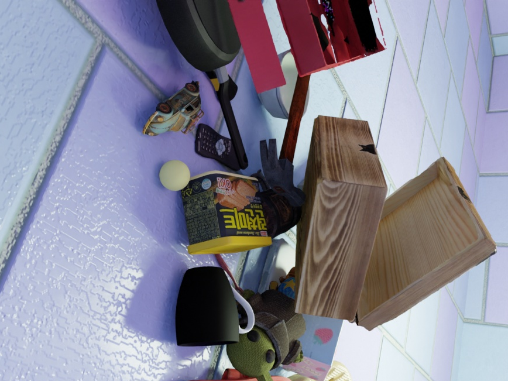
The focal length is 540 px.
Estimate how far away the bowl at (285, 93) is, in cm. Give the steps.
Edge pixels: (289, 50), (273, 117)
Physical size ≈ 11.6 cm
Apparent size = √((289 − 273)² + (117 − 50)²) = 69 px
Distance = focal length × physical size ÷ apparent size = 540 × 11.6 ÷ 69 = 90.8 cm
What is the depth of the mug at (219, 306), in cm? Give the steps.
Edge pixels: (214, 266), (214, 345)
Physical size ≈ 10.9 cm
Apparent size = 345 − 266 = 79 px
Distance = focal length × physical size ÷ apparent size = 540 × 10.9 ÷ 79 = 74.5 cm
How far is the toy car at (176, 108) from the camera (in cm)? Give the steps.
Edge pixels: (142, 131), (199, 89)
Physical size ≈ 9.1 cm
Apparent size = √((199 − 142)² + (131 − 89)²) = 71 px
Distance = focal length × physical size ÷ apparent size = 540 × 9.1 ÷ 71 = 69.2 cm
